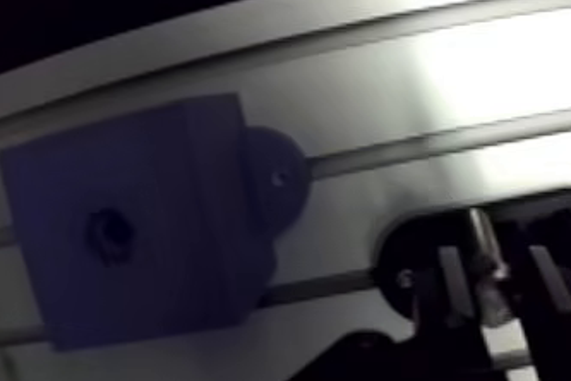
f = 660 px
Edge to edge, the blue block at pixel (x=177, y=167) spans 7.4 cm.
